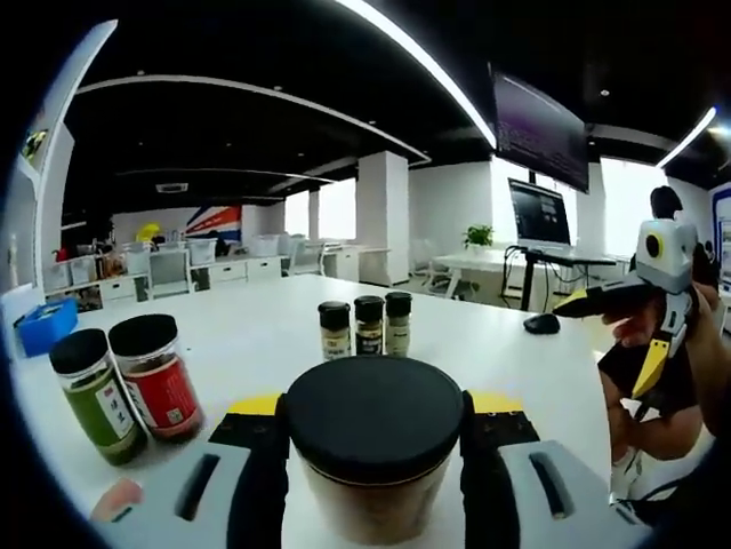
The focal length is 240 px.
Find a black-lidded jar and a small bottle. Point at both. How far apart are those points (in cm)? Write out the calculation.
Black-lidded jar: at (369, 305), depth ≈ 31.3 cm
Small bottle: at (334, 311), depth ≈ 28.6 cm
Gap in the image plane ≈ 4.2 cm
Depth gap = 31.3 - 28.6 = 2.7 cm
Straight-line distance = √(gap in the image plane² + depth gap²) = √(4.2² + 2.7²) = 5.0 cm
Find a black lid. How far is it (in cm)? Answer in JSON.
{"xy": [374, 420], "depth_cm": 8.6}
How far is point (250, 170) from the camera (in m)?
4.240
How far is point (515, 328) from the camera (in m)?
0.469
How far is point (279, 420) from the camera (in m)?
0.079
